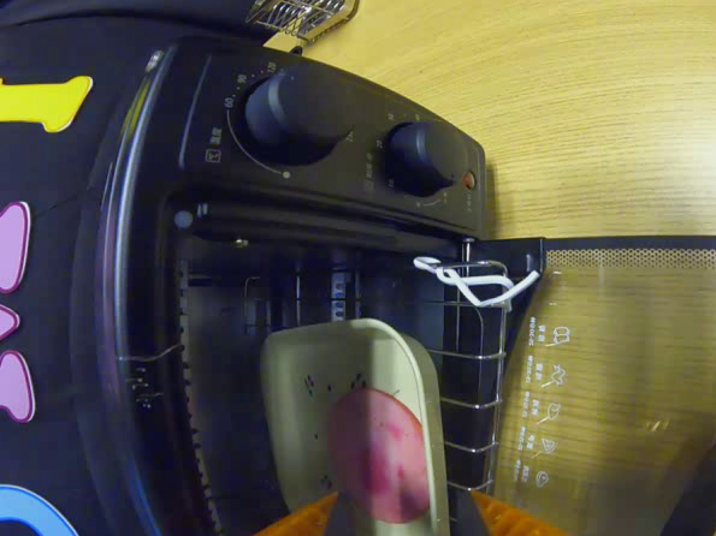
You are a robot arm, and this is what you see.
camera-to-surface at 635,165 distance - 17 centimeters
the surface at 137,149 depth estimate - 9 centimeters
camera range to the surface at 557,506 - 17 centimeters
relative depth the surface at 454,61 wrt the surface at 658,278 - 10 centimeters
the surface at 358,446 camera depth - 18 centimeters
